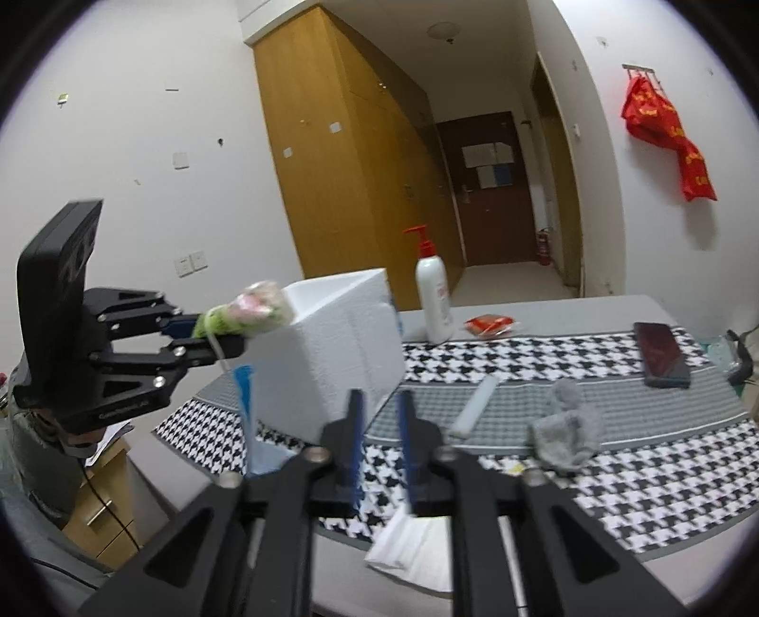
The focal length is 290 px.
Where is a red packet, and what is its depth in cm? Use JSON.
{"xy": [489, 325], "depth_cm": 45.8}
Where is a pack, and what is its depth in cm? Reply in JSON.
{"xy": [252, 309], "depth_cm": 15.7}
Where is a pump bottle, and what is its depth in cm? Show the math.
Pixel: (432, 304)
Opposite edges: (416, 287), (447, 280)
Size in the image = √((447 − 416)² + (287 − 280)²) = 32 px
Actual size ≈ 5.3 cm
Distance = focal length × actual size / size in the image = 290 × 5.3 / 32 = 48.0 cm
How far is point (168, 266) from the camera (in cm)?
101.9
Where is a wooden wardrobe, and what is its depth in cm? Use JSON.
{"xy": [342, 190], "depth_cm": 149.1}
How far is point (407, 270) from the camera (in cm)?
190.8
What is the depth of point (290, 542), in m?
0.05
